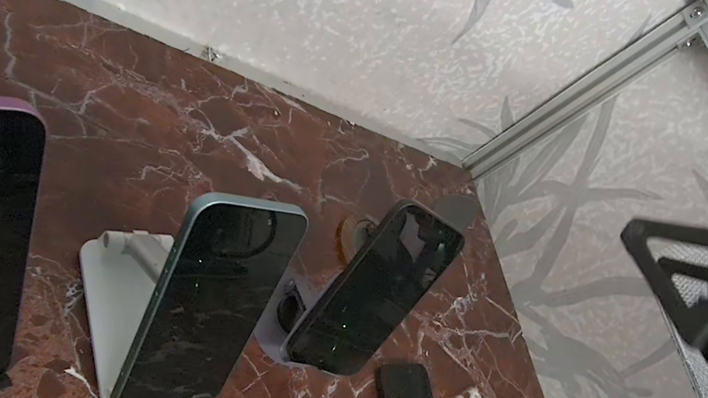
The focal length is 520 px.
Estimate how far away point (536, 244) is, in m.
0.823
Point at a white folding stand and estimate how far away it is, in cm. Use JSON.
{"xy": [105, 271], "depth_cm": 34.1}
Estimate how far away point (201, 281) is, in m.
0.272
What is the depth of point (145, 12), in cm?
48.1
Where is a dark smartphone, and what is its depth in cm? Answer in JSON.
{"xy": [375, 287], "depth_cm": 38.5}
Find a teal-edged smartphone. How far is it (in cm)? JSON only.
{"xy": [210, 302], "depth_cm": 28.5}
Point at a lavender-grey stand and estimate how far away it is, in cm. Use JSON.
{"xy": [270, 340], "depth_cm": 42.9}
